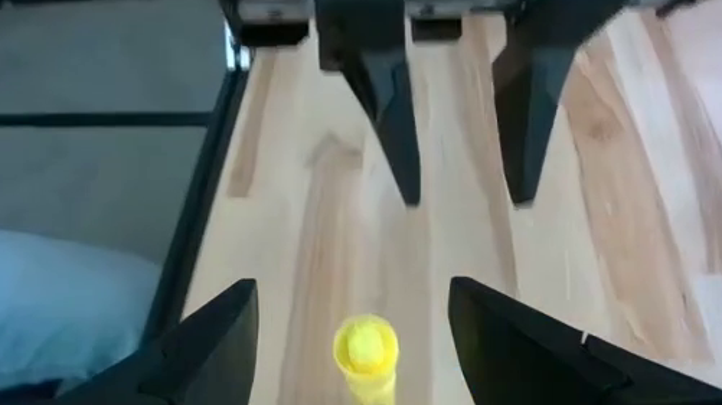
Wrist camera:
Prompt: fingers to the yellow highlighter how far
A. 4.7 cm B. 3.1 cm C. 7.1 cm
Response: B

